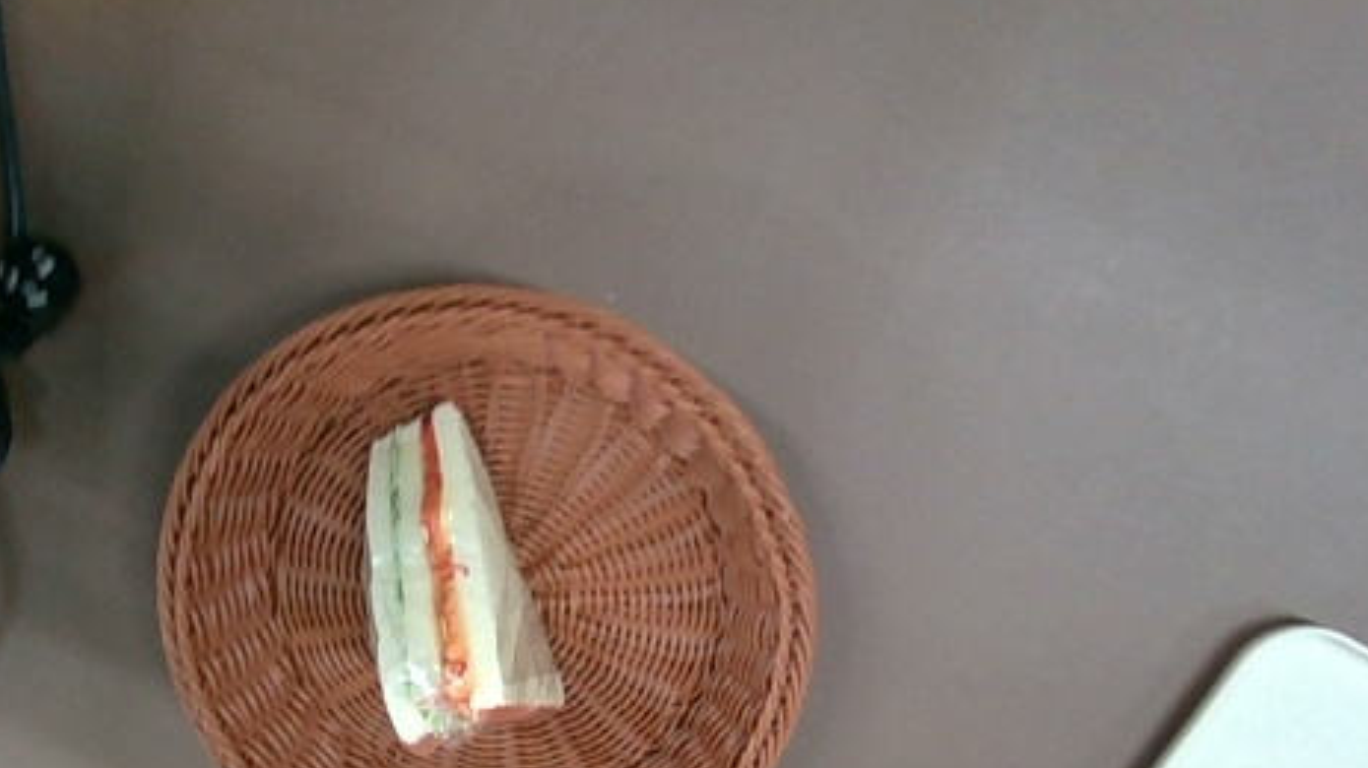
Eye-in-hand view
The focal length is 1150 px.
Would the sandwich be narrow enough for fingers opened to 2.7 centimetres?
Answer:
nope
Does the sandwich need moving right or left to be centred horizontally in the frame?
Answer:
right
